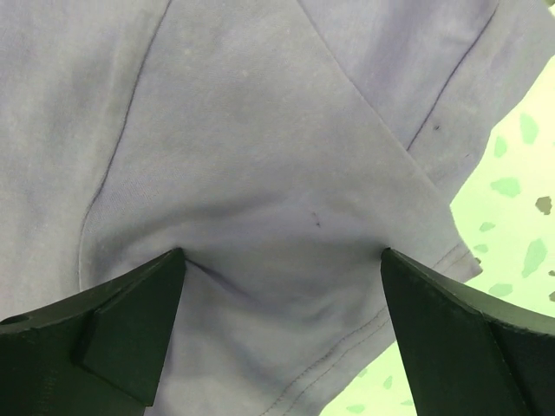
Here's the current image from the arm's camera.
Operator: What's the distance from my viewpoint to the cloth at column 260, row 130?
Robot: The depth is 5.4 inches.
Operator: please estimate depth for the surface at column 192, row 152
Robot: 5.4 inches, roughly.
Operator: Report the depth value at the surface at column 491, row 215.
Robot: 6.8 inches, roughly.
